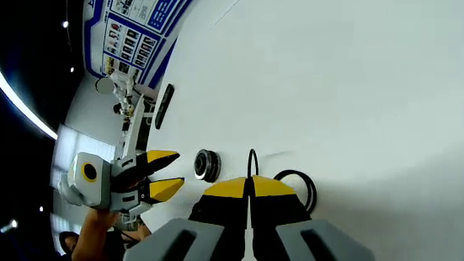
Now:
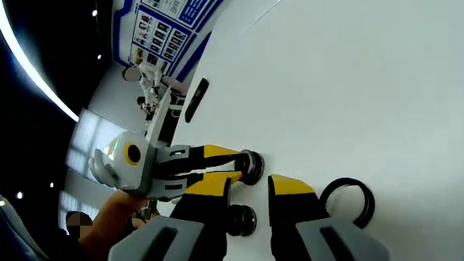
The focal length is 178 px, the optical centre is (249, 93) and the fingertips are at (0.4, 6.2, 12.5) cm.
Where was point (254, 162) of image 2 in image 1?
[210, 160]
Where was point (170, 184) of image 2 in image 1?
[126, 196]
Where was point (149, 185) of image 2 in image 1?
[110, 199]
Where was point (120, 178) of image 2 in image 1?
[85, 196]
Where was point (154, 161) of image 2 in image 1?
[110, 175]
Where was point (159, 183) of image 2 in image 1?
[117, 197]
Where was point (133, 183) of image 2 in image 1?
[95, 199]
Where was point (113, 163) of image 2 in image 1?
[75, 183]
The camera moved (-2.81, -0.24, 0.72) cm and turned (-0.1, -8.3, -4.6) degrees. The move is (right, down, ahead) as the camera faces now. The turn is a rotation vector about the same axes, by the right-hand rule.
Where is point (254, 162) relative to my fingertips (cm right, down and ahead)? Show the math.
In image 1: (210, 160)
Lens distortion: too large to triangulate
Depth by eye ≈ 19.5 cm
Right of the camera ≈ 0.6 cm
Down from the camera ≈ 8.0 cm
From the fingertips = (right, down, depth) − fingertips = (0.6, 8.0, 19.5) − (0.4, 6.2, 12.5) = (0.2, 1.8, 7.0) cm
Between the fingers? no
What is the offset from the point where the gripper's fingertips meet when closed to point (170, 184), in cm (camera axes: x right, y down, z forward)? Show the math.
In image 1: (126, 196)
Lens distortion: too large to triangulate
Depth by eye ≈ 18.8 cm
Right of the camera ≈ -10.0 cm
Down from the camera ≈ 11.6 cm
From the fingertips = (right, down, depth) − fingertips = (-10.0, 11.6, 18.8) − (0.4, 6.2, 12.5) = (-10.4, 5.4, 6.3) cm
Between the fingers? no
